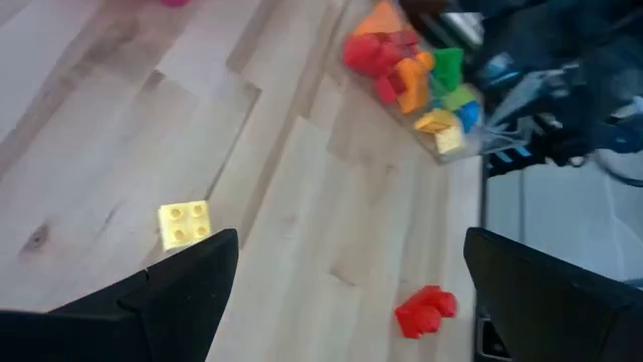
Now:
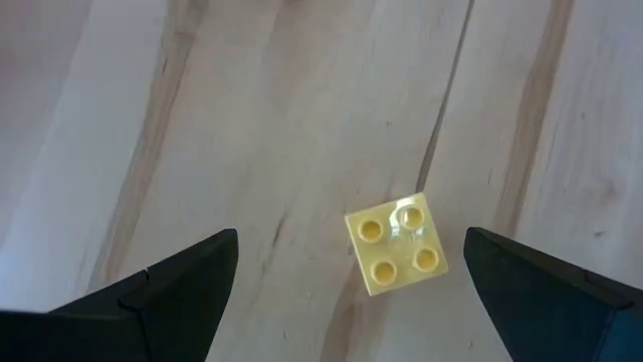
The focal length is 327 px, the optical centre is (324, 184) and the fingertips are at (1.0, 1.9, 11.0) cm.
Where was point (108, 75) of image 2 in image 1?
out of view
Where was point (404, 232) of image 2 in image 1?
[192, 217]
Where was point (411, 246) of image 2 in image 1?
[195, 224]
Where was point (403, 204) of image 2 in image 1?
[195, 204]
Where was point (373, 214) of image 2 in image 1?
[177, 206]
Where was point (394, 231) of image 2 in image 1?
[188, 215]
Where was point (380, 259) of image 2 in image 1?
[177, 228]
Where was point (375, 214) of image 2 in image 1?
[179, 206]
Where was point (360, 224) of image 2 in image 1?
[169, 210]
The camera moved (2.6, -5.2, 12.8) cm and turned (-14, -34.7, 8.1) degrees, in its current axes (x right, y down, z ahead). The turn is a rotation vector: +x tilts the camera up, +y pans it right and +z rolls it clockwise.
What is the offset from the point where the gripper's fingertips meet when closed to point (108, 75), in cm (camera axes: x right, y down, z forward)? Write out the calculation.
Match in image 1: out of view, so can't triangulate
Depth ≈ 15.0 cm
Right of the camera ≈ -10.1 cm
Down from the camera ≈ -5.0 cm
Offset = (right, down, depth) - fingertips = (-10.1, -5.0, 15.0) - (1.0, 1.9, 11.0) = (-11.1, -6.9, 4.0) cm
Between the fingers? no
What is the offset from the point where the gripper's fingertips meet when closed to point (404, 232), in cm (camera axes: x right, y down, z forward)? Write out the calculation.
Match in image 1: (192, 217)
Lens distortion: small
Corrected for the turn = (192, 217) rotated by (14, 34.7, -8.1) degrees = (398, 138)
Shift in y = 138 - 232 = -94 px
Pixels from centre = 138 - 184 = -46 px
Depth = (focal length * move down - pixels from centre * move ahead) / shift = (327 * (-5.2) - (-46) * 12.8) / (-94) = (-1700.4 - (-588.8)) / (-94) = -1111.6 / (-94) = 11.8 cm
Right of the camera = (x - centre x) * depth / focal length = (404 - 324) * 11.8 / 327 = 2.9 cm
Down from the camera = (y - centre y) * depth / focal length = (232 - 184) * 11.8 / 327 = 1.7 cm
Offset = (right, down, depth) - fingertips = (2.9, 1.7, 11.8) - (1.0, 1.9, 11.0) = (1.9, -0.2, 0.8) cm
Between the fingers? maybe
